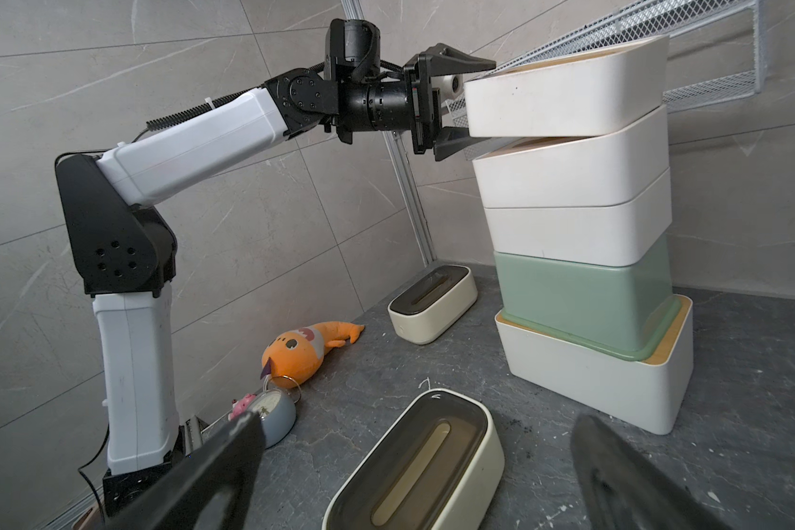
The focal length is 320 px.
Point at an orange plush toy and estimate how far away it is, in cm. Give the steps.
Location: (294, 355)
Edge pixels: (296, 329), (321, 362)
Size in the image = sqrt((321 - 296)^2 + (362 - 329)^2) = 41 px
Physical size ≈ 8.2 cm
Distance from the camera = focal length * physical size / size in the image = 320 * 8.2 / 41 = 64.0 cm
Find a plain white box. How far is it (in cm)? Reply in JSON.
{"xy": [585, 94], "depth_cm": 27.0}
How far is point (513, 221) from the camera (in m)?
0.385
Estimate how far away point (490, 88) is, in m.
0.334
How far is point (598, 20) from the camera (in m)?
0.487
